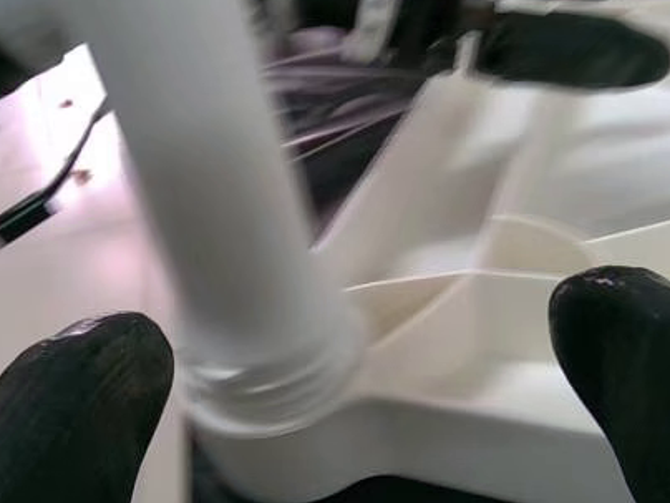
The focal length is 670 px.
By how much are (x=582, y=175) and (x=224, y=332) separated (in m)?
0.190

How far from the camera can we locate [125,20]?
0.142 meters

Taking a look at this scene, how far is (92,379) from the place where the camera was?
0.250 ft

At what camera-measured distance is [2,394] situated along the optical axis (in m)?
0.070

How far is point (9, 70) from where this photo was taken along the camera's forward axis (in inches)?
9.64

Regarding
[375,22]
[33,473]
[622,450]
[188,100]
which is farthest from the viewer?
[375,22]

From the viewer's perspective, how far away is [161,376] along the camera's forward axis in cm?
9.6

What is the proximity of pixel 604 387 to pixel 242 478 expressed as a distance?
0.139 meters

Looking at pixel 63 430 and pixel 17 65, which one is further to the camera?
pixel 17 65

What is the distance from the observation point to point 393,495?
0.691ft

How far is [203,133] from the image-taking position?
154 mm

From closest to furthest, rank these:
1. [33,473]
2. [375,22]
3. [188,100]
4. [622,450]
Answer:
[33,473] < [622,450] < [188,100] < [375,22]

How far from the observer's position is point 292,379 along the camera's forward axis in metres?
0.188

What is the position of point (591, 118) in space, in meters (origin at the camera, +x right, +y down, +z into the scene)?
(0.130, -0.067, 0.345)

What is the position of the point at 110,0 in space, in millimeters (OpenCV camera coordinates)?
(-48, -53, 141)

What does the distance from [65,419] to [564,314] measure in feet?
0.233

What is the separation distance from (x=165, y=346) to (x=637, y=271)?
0.223 ft

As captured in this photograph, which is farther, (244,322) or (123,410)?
(244,322)

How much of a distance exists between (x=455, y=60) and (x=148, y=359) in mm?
188

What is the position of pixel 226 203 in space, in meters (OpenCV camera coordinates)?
(-0.027, -0.012, 0.162)

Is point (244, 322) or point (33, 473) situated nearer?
point (33, 473)

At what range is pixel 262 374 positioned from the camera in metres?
0.187

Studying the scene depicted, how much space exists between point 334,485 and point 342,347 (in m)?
0.045
